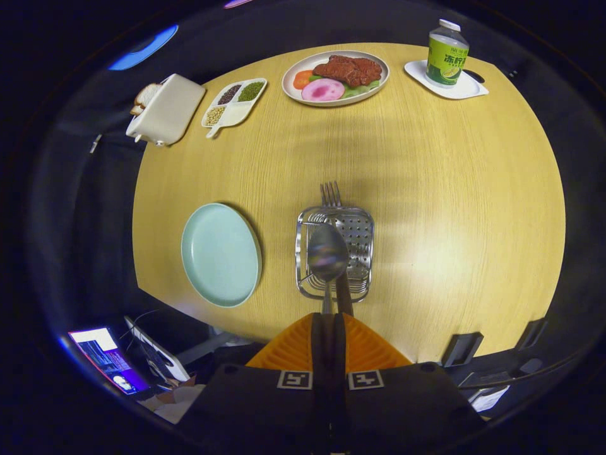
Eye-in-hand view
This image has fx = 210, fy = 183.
> what is distance of the round wooden table at pixel <458, 189> to the camera
Answer in inches. Reply in plain English. It may not be in the frame, in which case answer "None".
The depth at the round wooden table at pixel <458, 189> is 9.2 inches.
